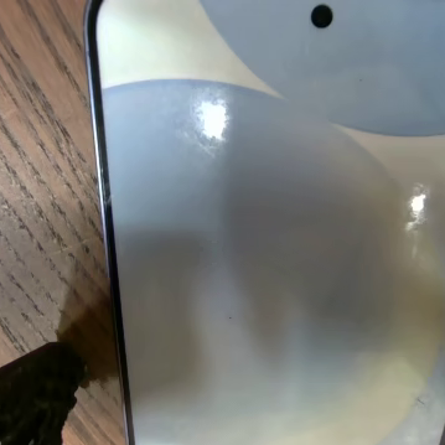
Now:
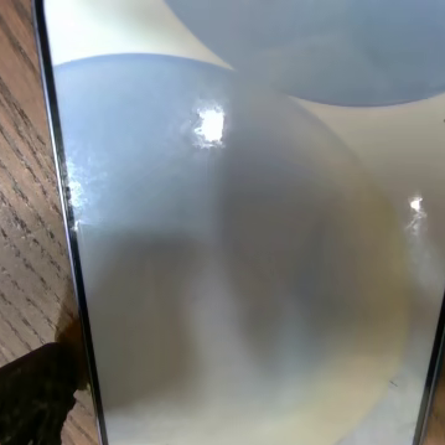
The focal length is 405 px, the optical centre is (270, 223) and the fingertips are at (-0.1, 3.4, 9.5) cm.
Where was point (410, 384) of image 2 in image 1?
[436, 403]
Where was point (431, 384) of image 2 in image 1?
out of view
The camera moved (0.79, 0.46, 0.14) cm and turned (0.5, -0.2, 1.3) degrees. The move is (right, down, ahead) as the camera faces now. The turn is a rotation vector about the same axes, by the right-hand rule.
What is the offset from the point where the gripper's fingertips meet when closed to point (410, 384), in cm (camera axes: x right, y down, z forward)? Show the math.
Match in image 1: (436, 403)
Lens distortion: small
Without the rotation = (436, 403) rotated by (-0.5, 0.2, -1.3) degrees = (442, 404)
Parallax in x = 442 - 410 = 32 px
Pixels from centre = 442 - 270 = 172 px
Depth = (focal length * move right - pixels from centre * move ahead) / parallax = (405 * 0.79 - 172 * 0.14) / 32 = (319.95 - 24.08) / 32 = 295.87 / 32 = 9.2 cm
Right of the camera = (x - centre x) * depth / focal length = (410 - 270) * 9.2 / 405 = 3.2 cm
Down from the camera = (y - centre y) * depth / focal length = (384 - 223) * 9.2 / 405 = 3.7 cm
Offset = (right, down, depth) - fingertips = (3.2, 3.7, 9.2) - (-0.1, 3.4, 9.5) = (3.3, 0.3, -0.3) cm
Between the fingers? maybe
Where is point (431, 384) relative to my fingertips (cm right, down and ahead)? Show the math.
Match in image 1: out of view, so can't triangulate
Estimated depth ≈ 9.3 cm
Right of the camera = (x - centre x) * depth / focal length = (431 - 270) * 9.3 / 405 = 3.7 cm
Down from the camera = (y - centre y) * depth / focal length = (384 - 223) * 9.3 / 405 = 3.7 cm
Offset = (right, down, depth) - fingertips = (3.7, 3.7, 9.3) - (-0.1, 3.4, 9.5) = (3.8, 0.3, -0.2) cm
Between the fingers? maybe
